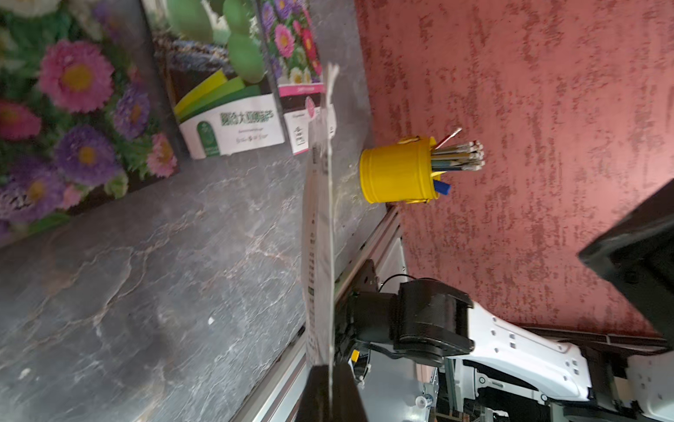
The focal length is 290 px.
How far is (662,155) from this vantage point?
471 millimetres

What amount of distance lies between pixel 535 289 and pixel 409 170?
0.400 meters

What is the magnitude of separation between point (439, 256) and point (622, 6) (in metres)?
0.484

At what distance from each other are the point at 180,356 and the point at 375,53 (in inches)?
23.00

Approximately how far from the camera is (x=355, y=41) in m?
0.512

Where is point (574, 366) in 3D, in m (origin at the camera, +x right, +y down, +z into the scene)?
(0.298, 0.183, 0.372)

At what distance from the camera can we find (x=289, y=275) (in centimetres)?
30.8

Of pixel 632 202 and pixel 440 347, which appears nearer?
pixel 440 347

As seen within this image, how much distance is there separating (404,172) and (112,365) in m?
0.404

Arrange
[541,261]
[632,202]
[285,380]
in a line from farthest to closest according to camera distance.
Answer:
[541,261], [632,202], [285,380]

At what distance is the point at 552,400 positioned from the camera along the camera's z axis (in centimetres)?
38.7

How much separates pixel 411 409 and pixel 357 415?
0.740m

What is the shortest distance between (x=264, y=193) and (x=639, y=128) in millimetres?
589

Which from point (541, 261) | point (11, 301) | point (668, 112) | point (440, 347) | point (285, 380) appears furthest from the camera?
point (541, 261)

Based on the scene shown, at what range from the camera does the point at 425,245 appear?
684mm

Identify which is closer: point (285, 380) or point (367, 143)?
point (285, 380)

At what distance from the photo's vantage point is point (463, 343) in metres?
0.327

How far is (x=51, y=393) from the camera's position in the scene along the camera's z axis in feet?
0.447

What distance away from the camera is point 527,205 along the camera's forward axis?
571 mm

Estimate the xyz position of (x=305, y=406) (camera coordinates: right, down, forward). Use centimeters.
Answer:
(-0.8, 4.7, 7.4)

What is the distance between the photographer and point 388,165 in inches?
18.60

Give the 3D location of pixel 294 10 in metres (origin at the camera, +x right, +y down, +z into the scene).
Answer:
(-0.050, -0.218, 0.340)
